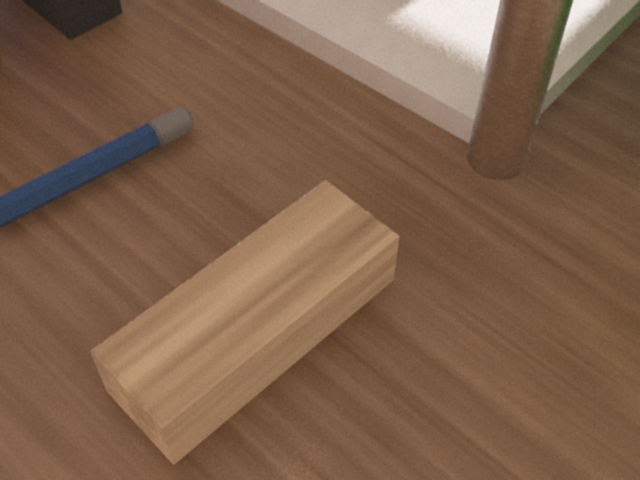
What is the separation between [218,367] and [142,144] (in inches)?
3.66

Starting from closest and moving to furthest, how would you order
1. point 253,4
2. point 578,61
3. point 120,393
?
1. point 120,393
2. point 578,61
3. point 253,4

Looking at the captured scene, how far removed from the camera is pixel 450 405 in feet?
0.69

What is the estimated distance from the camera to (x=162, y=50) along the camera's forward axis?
294mm

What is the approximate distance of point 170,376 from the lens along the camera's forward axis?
190 millimetres

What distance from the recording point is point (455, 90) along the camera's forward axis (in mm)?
267

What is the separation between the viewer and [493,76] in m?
0.23

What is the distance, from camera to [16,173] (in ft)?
0.84

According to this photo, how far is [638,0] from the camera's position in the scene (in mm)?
297

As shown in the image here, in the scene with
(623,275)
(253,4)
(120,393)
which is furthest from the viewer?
(253,4)

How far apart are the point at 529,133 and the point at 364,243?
0.07 meters

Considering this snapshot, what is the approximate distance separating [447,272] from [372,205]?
1.25 inches

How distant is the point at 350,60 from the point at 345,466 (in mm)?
140

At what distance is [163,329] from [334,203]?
5.7 cm

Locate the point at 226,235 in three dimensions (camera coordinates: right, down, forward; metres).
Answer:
(-0.027, -0.001, 0.243)

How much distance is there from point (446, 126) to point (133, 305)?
4.50 inches

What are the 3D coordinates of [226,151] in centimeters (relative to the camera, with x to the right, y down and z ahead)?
(-3.0, -2.8, 26.4)

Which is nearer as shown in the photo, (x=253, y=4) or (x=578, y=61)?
(x=578, y=61)

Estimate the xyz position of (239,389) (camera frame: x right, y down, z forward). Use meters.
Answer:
(-0.019, 0.036, 0.201)

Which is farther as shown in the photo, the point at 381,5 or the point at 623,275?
the point at 381,5

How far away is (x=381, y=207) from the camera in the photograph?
250mm

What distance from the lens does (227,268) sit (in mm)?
209
